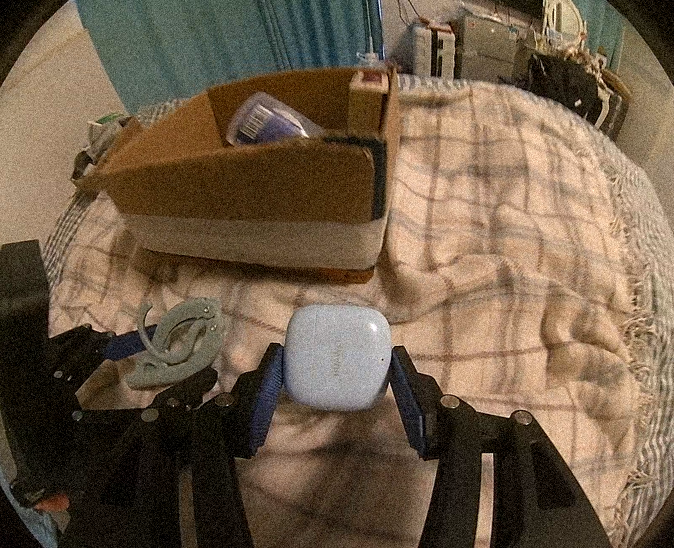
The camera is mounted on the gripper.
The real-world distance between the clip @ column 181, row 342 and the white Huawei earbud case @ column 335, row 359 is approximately 13.4 centimeters.
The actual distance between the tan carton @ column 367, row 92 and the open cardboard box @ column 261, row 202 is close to 12.4 centimeters.
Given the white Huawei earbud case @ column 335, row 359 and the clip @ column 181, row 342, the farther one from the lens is the clip.
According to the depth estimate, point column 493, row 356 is 14.1 centimeters from the camera.
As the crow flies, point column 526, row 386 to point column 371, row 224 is 15.1 centimeters.
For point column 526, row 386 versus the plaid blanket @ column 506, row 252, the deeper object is the plaid blanket @ column 506, row 252.
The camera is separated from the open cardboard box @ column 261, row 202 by 13.0 centimeters.
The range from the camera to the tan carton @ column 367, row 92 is 16.4 centimeters.
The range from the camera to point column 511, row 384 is 13.3 centimeters.
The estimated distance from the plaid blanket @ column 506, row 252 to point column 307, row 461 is 19.3 centimeters.
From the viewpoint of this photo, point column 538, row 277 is 15.4 centimeters away.
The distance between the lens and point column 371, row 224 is 13.8 centimeters.
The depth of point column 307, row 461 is 10.9 centimeters.
